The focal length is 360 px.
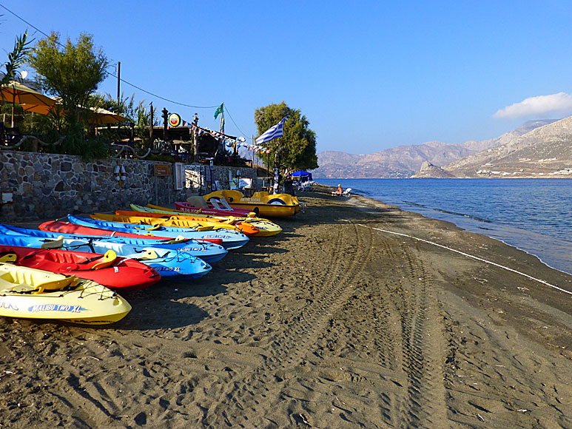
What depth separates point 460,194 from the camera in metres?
53.3

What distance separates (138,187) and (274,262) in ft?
29.1

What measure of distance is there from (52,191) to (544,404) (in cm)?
1276

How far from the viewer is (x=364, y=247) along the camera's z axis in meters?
11.5

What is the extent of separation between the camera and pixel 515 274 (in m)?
8.98

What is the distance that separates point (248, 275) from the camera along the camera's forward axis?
7541 mm

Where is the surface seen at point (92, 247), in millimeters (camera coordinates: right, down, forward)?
(-3670, 628, 6755)

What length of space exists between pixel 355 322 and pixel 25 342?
4319 mm

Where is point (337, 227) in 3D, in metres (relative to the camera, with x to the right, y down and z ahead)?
(2.22, 0.57, 15.50)

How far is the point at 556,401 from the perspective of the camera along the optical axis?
3.77 m

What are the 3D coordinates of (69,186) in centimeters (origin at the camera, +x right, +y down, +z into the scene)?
(-717, -91, 1175)

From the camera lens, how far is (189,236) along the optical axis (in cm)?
883

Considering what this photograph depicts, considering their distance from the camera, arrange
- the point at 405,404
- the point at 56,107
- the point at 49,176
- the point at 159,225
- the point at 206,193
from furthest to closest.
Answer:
the point at 206,193 > the point at 56,107 > the point at 49,176 > the point at 159,225 > the point at 405,404

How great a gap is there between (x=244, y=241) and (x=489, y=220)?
17.6 metres

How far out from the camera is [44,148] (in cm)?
1124

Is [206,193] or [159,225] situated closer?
[159,225]

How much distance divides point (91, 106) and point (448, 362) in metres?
19.1

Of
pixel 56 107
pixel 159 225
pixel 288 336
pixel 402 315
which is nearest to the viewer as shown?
pixel 288 336

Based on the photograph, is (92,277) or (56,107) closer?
(92,277)

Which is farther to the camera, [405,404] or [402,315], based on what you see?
[402,315]

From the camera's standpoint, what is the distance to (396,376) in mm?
3964

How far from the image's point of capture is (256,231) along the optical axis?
1088 centimetres

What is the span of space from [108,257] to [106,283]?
0.62 m
